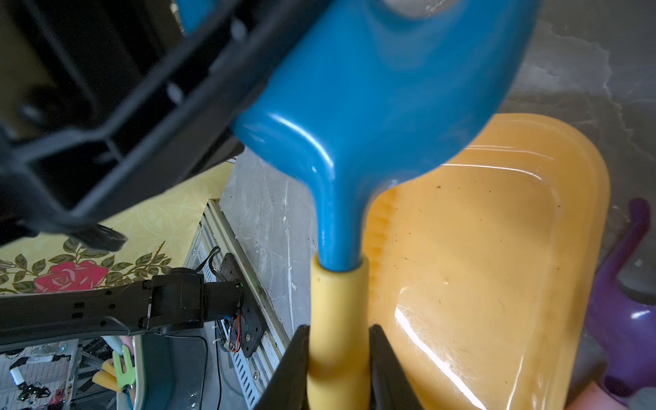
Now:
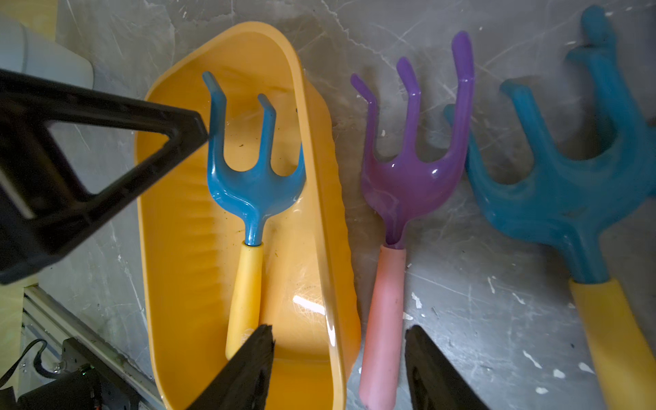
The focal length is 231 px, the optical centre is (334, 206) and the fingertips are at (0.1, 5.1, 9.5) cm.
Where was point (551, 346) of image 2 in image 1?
out of view
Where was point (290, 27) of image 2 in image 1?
[543, 99]
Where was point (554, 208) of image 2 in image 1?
out of view
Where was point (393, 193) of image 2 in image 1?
[633, 343]
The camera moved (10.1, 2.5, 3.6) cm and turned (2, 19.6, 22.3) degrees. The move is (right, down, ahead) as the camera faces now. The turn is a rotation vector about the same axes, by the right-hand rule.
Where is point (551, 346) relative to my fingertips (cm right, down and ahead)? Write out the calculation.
Match in image 1: out of view, so can't triangulate
Estimated depth ≈ 13.3 cm
Right of the camera ≈ 12.5 cm
Down from the camera ≈ 7.6 cm
From the fingertips = (right, down, depth) - fingertips = (12.5, 7.6, 13.3) - (0.1, 5.1, 9.5) = (12.4, 2.5, 3.8) cm
Between the fingers? no
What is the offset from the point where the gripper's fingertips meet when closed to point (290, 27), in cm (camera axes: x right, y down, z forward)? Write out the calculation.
Match in image 1: (543, 99)
Lens distortion: small
With the camera's turn undone = (543, 99) rotated by (-2, -19.6, -22.3) degrees = (389, 82)
Disparity in x = 389 - 290 = 99 px
Pixels from centre = 389 - 334 = 55 px
Depth = (focal length × move right - pixels from centre × move ahead) / disparity = (231 × 10.1 - 55 × 3.6) / 99 = (2333.1 - 198) / 99 = 2135.1 / 99 = 21.6 cm
Right of the camera ≈ -4.2 cm
Down from the camera ≈ -15.6 cm
From the fingertips = (right, down, depth) - fingertips = (-4.2, -15.6, 21.6) - (0.1, 5.1, 9.5) = (-4.3, -20.7, 12.1) cm
Between the fingers? no
